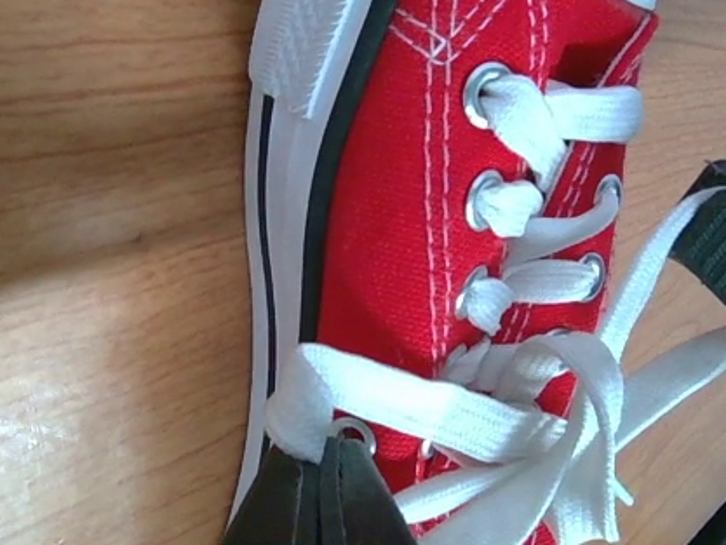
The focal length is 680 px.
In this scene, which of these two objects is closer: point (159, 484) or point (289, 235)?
point (289, 235)

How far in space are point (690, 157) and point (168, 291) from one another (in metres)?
0.223

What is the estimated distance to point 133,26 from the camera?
106mm

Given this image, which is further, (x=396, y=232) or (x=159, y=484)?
(x=159, y=484)

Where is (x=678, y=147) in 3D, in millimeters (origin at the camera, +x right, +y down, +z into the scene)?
(118, -47, 260)

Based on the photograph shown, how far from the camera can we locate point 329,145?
0.345ft

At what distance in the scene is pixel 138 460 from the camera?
0.429 ft

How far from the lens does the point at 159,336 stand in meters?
0.126

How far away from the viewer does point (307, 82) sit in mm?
105

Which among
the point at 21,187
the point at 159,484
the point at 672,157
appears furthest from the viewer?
the point at 672,157

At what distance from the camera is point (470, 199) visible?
10.5 centimetres

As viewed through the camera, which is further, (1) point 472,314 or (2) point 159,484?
(2) point 159,484

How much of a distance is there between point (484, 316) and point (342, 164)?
36 mm

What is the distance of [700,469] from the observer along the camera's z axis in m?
0.396

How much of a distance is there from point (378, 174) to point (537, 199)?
0.108 ft

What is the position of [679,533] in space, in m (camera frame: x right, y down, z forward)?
(0.178, 0.147, 0.403)

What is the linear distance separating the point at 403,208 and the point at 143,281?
5.0 centimetres

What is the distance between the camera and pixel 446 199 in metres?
0.104

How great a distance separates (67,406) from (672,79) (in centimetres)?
22.3

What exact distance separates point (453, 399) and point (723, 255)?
5.6 cm

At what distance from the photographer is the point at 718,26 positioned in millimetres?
255

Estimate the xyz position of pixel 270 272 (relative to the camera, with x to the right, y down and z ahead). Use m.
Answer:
(-0.017, 0.000, 0.125)

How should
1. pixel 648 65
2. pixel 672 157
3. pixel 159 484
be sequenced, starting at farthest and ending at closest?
pixel 672 157 → pixel 648 65 → pixel 159 484
